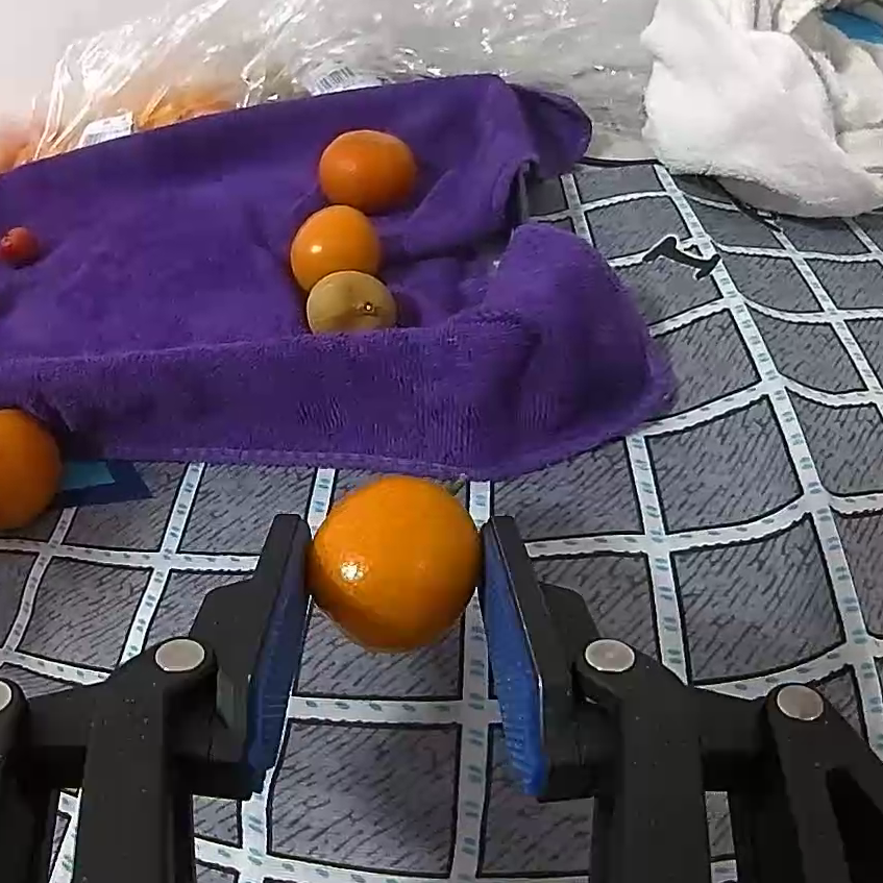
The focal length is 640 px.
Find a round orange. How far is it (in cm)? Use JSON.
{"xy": [395, 553], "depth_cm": 10.2}
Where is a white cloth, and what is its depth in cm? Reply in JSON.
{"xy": [760, 96], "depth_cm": 20.0}
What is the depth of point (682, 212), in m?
0.228
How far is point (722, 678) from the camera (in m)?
0.110
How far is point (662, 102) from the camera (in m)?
0.250
